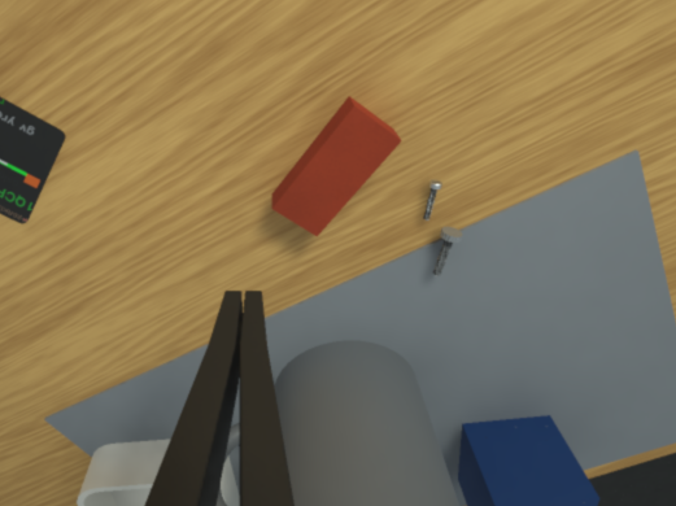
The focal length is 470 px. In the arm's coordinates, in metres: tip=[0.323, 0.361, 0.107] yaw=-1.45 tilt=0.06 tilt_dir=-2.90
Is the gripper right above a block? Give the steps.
Block: pixel (334, 166)
Where the gripper would land: (253, 192)
Error right in the picture ≈ 0.034 m
Error up in the picture ≈ 0.019 m
Picture right, in the arm's axes = (cos(yaw), sin(yaw)) = (cos(-1.45), sin(-1.45)) = (0.121, -0.993)
Picture up, in the arm's axes = (-sin(yaw), cos(yaw)) = (0.993, 0.121)
Move = error right × picture right + error up × picture up = 0.034 × (0.121, -0.993) + 0.019 × (0.993, 0.121) = (0.023, -0.031) m
New position = tip + move = (0.323, 0.361) + (0.023, -0.031) = (0.346, 0.330) m
Distance to move = √(0.023² + (-0.031)²) = 0.039 m
Lined up (within 0.02 m)? 0.039 ≥ 0.02, so no
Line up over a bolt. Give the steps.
Bolt: pixel (432, 196)
Where the gripper would land: (253, 192)
Error right in the picture ≈ 0.080 m
Error up in the picture ≈ 0.000 m
Picture right, in the arm's axes = (cos(yaw), sin(yaw)) = (cos(-1.45), sin(-1.45)) = (0.121, -0.993)
Picture up, in the arm's axes = (-sin(yaw), cos(yaw)) = (0.993, 0.121)
Move = error right × picture right + error up × picture up = 0.080 × (0.121, -0.993) + 0.000 × (0.993, 0.121) = (0.010, -0.079) m
New position = tip + move = (0.323, 0.361) + (0.010, -0.079) = (0.333, 0.282) m
Distance to move = √(0.010² + (-0.079)²) = 0.080 m
Lined up to begin with (within 0.02 m)? 0.080 ≥ 0.02, so no
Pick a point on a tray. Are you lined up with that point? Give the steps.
Tray: pixel (131, 474)
Where the gripper would land: (253, 192)
Error right in the picture ≈ -0.077 m
Error up in the picture ≈ -0.175 m
Picture right, in the arm's axes = (cos(yaw), sin(yaw)) = (cos(-1.45), sin(-1.45)) = (0.121, -0.993)
Picture up, in the arm's axes = (-sin(yaw), cos(yaw)) = (0.993, 0.121)
Move = error right × picture right + error up × picture up = -0.077 × (0.121, -0.993) + (-0.175) × (0.993, 0.121) = (-0.183, 0.055) m
New position = tip + move = (0.323, 0.361) + (-0.183, 0.055) = (0.140, 0.416) m
Distance to move = √((-0.183)² + 0.055²) = 0.191 m
Lined up (within 0.02 m)? 0.191 ≥ 0.02, so no
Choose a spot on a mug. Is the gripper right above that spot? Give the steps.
Mug: pixel (357, 443)
Where the gripper would land: (253, 192)
Error right in the picture ≈ 0.044 m
Error up in the picture ≈ -0.090 m
Picture right, in the arm's axes = (cos(yaw), sin(yaw)) = (cos(-1.45), sin(-1.45)) = (0.121, -0.993)
Picture up, in the arm's axes = (-sin(yaw), cos(yaw)) = (0.993, 0.121)
Move = error right × picture right + error up × picture up = 0.044 × (0.121, -0.993) + (-0.090) × (0.993, 0.121) = (-0.084, -0.055) m
New position = tip + move = (0.323, 0.361) + (-0.084, -0.055) = (0.239, 0.306) m
Distance to move = √((-0.084)² + (-0.055)²) = 0.100 m
Lined up (within 0.02 m)? 0.100 ≥ 0.02, so no
